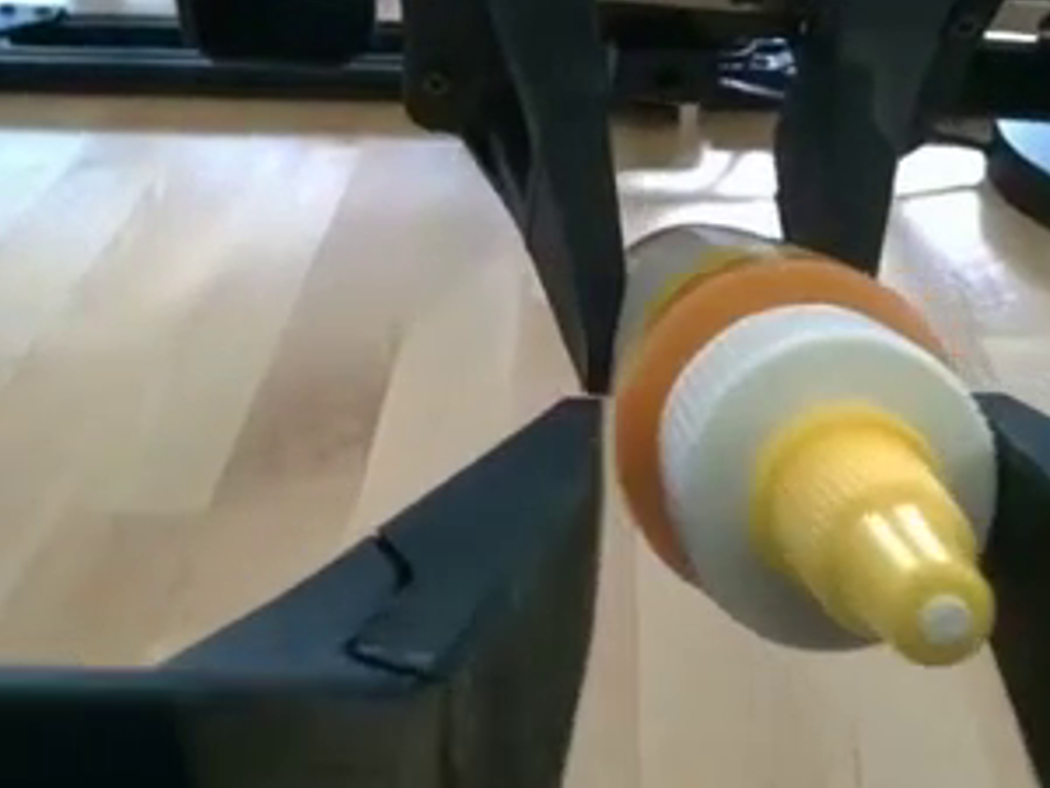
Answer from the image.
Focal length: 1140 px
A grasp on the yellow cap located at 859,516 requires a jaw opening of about 1.3 cm.
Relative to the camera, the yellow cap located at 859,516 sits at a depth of 7.8 cm.
